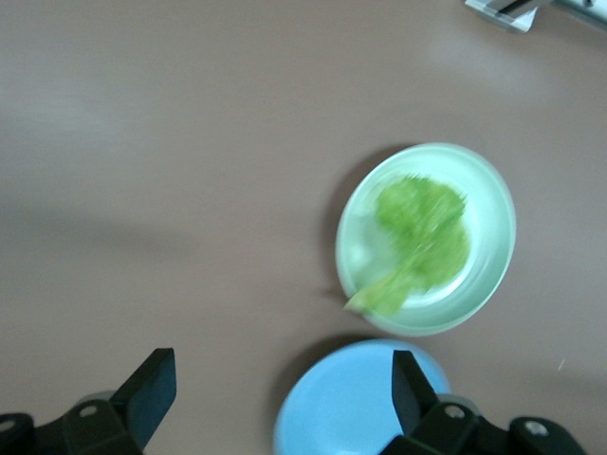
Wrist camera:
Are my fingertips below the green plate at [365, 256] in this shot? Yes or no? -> Yes.
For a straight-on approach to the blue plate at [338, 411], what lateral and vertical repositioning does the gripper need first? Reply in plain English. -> Approximately 0.04 metres to the right and 0.16 metres down.
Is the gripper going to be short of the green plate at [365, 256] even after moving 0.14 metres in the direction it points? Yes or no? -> Yes
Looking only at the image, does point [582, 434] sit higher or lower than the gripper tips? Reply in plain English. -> In the image, point [582, 434] appears lower than the gripper tips.
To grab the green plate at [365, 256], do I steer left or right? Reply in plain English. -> Confirmed: right.
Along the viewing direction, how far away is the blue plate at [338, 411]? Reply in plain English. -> The blue plate at [338, 411] sits about 0.40 metres away.
